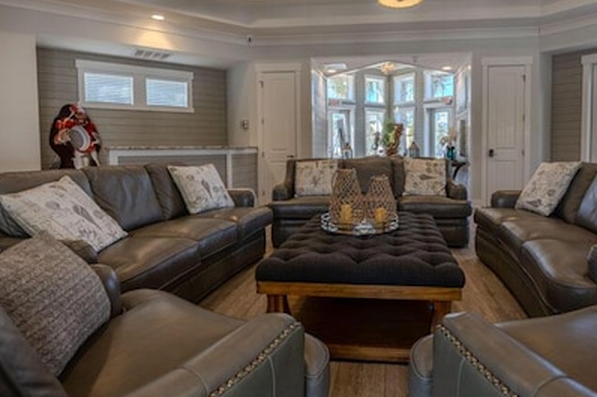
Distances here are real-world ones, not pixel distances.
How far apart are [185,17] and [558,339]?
18.8 ft

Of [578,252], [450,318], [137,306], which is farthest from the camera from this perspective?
[578,252]

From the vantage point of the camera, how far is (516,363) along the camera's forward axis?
854mm

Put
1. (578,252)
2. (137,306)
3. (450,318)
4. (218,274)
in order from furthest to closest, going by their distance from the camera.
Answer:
1. (218,274)
2. (578,252)
3. (137,306)
4. (450,318)

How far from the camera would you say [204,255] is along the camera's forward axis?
113 inches

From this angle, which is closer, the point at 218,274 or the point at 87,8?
the point at 218,274

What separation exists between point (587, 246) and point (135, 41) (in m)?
5.75

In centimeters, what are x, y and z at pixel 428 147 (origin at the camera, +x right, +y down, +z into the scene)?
(340, -134, 1014)

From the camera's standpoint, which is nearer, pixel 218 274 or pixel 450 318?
pixel 450 318

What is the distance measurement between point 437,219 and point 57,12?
508 centimetres

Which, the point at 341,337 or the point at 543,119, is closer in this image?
the point at 341,337

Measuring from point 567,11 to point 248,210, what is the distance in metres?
4.74

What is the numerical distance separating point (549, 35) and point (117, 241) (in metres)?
5.93

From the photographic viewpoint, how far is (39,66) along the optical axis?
19.0 feet

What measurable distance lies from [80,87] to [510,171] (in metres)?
6.38

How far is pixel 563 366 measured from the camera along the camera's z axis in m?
1.05

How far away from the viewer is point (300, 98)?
6393 millimetres

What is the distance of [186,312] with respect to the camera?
1531 mm

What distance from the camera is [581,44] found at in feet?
16.2

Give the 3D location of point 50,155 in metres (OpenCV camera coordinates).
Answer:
(-3.33, -0.63, 6.06)

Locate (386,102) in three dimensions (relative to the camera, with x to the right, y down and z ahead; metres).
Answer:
(2.41, -2.61, 10.61)

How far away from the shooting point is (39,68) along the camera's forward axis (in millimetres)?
5798

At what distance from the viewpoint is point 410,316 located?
249 cm
